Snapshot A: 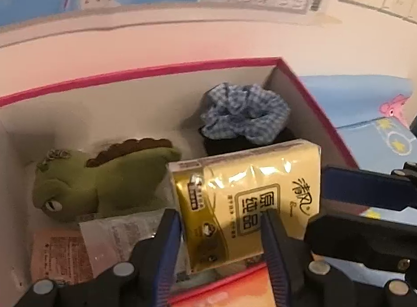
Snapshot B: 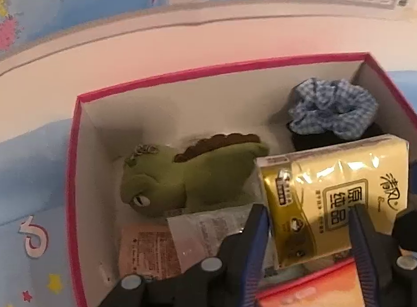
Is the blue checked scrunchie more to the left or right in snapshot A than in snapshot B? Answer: Left.
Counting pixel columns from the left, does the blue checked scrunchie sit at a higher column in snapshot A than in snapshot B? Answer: No.
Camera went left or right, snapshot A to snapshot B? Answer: Left.
